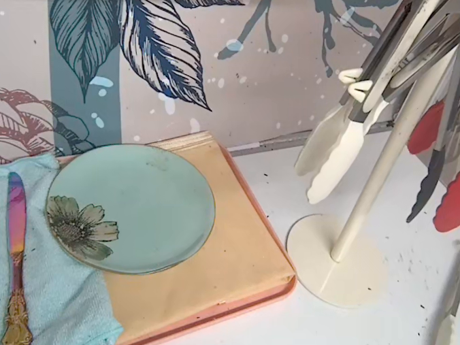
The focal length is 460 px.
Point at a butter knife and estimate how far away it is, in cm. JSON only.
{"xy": [17, 261], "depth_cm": 48.2}
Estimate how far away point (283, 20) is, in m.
0.70
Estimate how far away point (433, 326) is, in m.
0.59
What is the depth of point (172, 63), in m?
0.64
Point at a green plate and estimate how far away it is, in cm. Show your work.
Position in the image: (134, 207)
Opposite edges: (45, 209), (215, 209)
Size in pixels = 215 - 45 = 170 px
Physical size ~ 19.7 cm
Depth = focal length * physical size / size in pixels = 460 * 19.7 / 170 = 53.3 cm
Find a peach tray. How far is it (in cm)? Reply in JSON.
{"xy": [206, 288], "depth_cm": 52.2}
